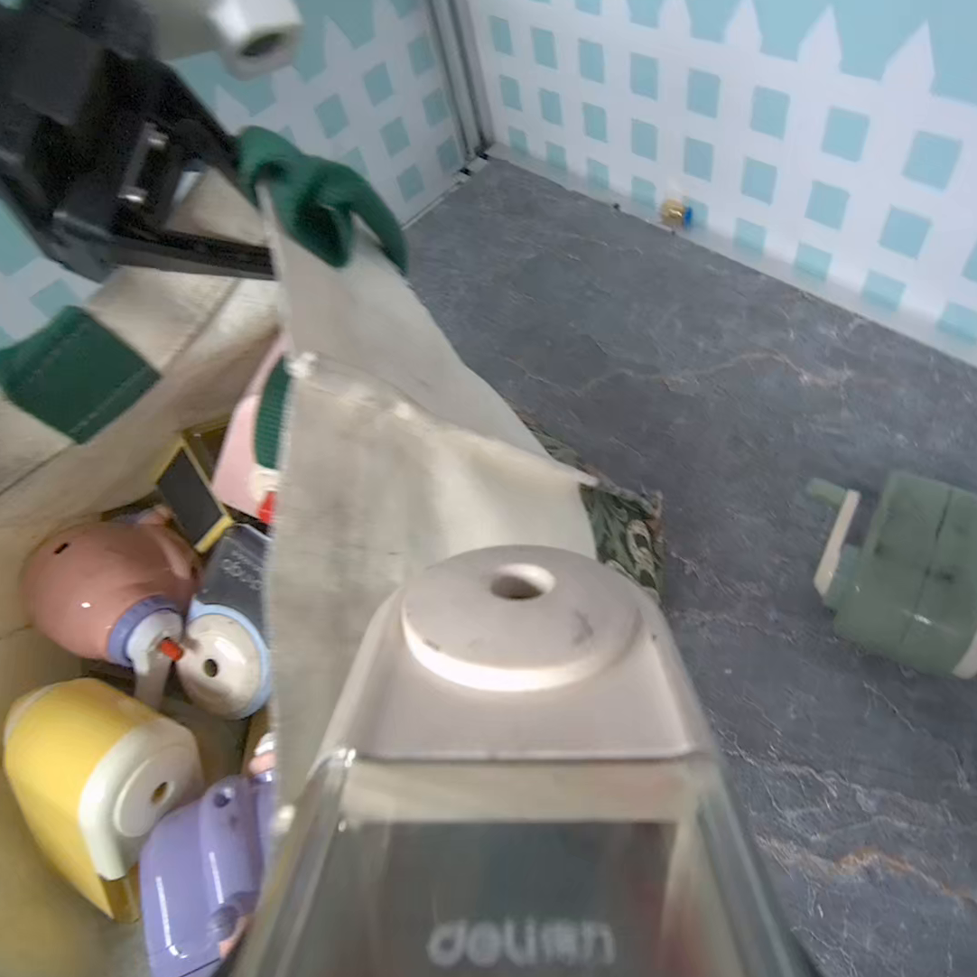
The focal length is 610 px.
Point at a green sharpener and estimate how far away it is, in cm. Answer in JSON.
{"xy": [912, 573], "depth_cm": 30.1}
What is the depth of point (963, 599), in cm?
29.2
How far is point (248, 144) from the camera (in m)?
0.21
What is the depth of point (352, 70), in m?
0.59
